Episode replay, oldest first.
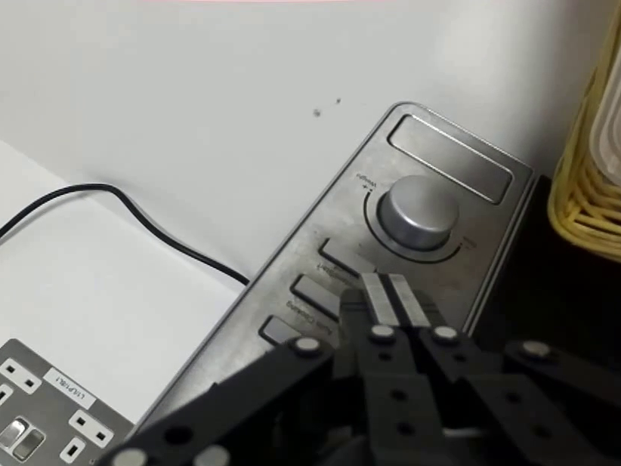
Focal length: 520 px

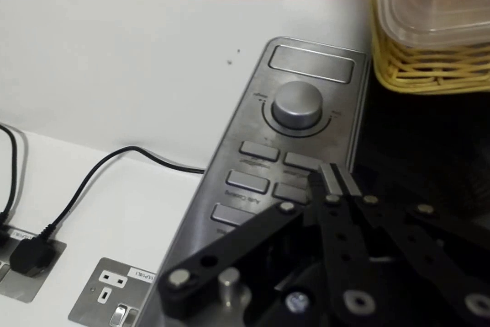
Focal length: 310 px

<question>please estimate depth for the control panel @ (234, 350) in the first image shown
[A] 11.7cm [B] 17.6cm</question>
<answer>[B] 17.6cm</answer>
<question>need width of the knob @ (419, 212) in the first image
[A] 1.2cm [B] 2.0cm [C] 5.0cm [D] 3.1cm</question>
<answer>[D] 3.1cm</answer>
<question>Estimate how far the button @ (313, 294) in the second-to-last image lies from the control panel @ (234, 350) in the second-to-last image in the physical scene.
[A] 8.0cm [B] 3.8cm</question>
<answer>[B] 3.8cm</answer>
